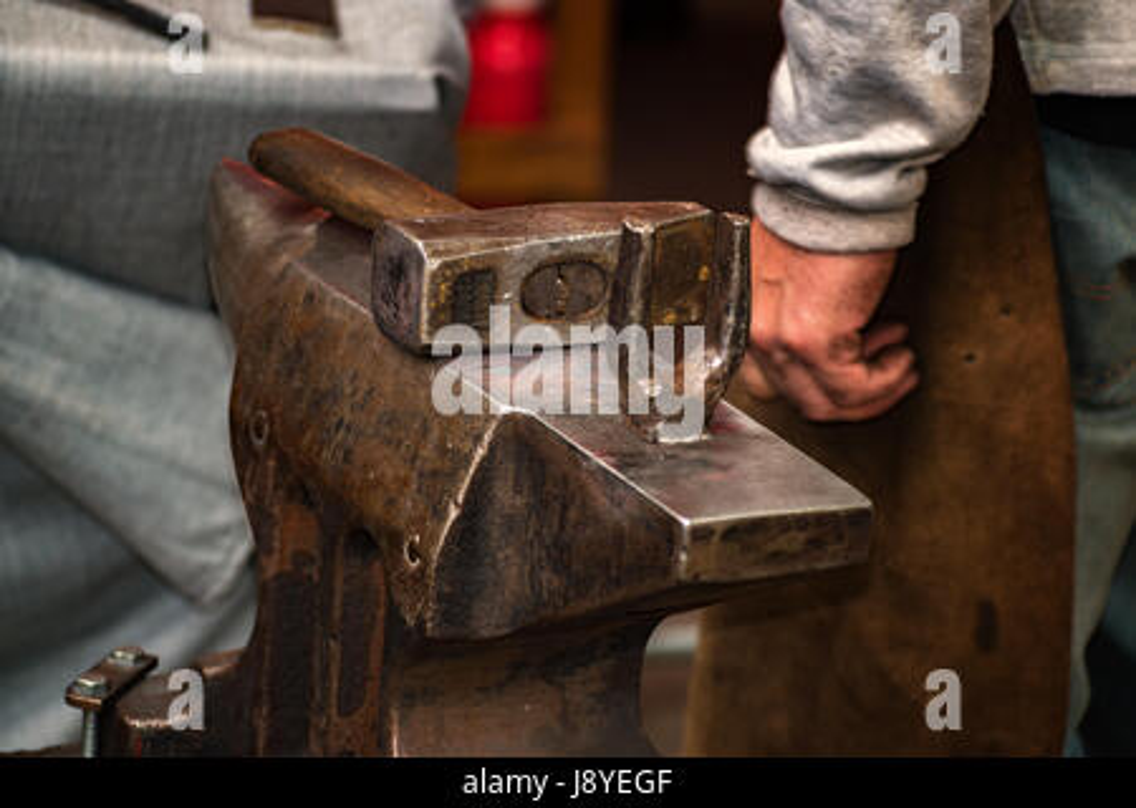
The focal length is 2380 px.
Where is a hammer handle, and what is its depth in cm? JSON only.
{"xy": [347, 178], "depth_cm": 113.1}
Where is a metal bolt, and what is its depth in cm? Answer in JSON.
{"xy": [92, 713], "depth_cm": 118.4}
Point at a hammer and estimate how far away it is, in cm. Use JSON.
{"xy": [523, 256], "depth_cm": 98.8}
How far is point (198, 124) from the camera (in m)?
1.302
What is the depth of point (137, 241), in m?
1.319
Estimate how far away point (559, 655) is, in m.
1.060
